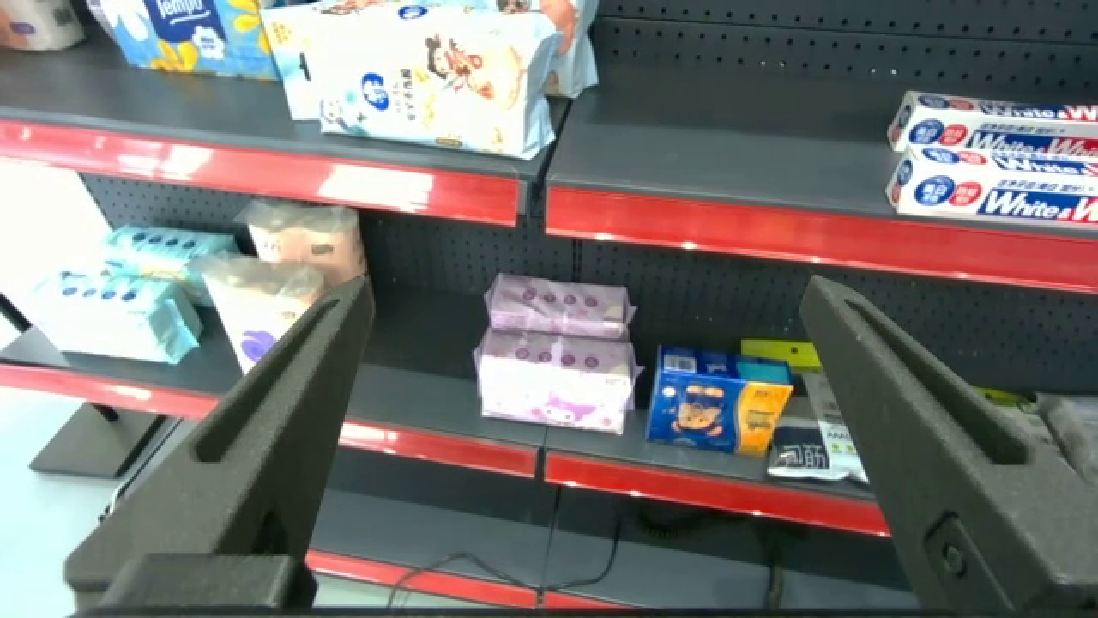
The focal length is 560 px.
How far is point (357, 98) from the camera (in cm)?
48.7
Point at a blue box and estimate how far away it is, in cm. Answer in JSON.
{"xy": [697, 395], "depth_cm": 69.2}
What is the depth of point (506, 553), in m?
0.99
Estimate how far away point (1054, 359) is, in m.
0.88
